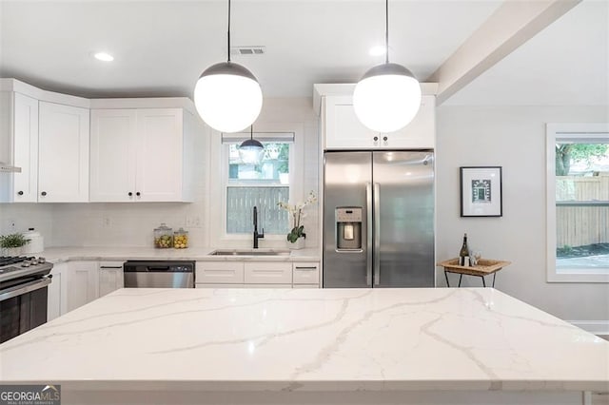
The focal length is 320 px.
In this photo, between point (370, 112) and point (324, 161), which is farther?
point (324, 161)

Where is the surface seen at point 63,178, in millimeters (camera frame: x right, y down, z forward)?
(-2230, -224, 2947)

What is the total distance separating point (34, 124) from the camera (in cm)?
278

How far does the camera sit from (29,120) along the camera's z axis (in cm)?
274

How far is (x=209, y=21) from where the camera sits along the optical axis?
1.99 metres

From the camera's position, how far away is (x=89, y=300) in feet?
9.26

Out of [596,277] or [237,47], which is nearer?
[237,47]

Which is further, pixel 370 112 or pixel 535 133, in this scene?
pixel 535 133

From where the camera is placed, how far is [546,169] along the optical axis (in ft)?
10.9

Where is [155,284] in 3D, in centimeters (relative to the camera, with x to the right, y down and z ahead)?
(-129, 71, 276)

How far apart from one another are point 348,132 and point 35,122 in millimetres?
2733

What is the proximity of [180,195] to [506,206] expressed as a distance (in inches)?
131

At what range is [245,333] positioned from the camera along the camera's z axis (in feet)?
3.56

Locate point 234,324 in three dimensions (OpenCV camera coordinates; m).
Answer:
(-0.25, 0.44, 1.16)

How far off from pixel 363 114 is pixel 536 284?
329cm

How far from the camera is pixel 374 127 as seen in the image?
4.04 feet

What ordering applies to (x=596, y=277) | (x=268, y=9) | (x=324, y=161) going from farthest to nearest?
1. (x=596, y=277)
2. (x=324, y=161)
3. (x=268, y=9)

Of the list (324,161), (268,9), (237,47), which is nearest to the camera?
(268,9)

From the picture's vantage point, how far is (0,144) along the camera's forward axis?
8.50 feet

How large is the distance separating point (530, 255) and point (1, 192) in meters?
4.93

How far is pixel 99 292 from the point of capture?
9.26 ft

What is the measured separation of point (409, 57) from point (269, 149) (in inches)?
65.5

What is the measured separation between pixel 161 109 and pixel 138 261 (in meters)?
1.44
